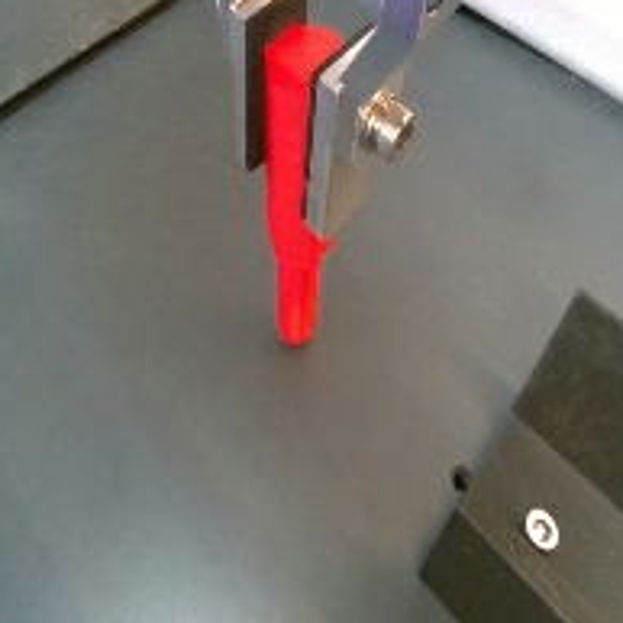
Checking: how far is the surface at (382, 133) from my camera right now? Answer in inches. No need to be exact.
5 in.
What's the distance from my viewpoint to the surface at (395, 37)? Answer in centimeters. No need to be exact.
11 cm.
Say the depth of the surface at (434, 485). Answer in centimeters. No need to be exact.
19 cm.
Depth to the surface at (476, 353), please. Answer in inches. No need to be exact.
8 in.
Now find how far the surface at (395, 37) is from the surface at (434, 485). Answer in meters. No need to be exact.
0.12 m.
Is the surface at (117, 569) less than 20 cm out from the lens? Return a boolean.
True
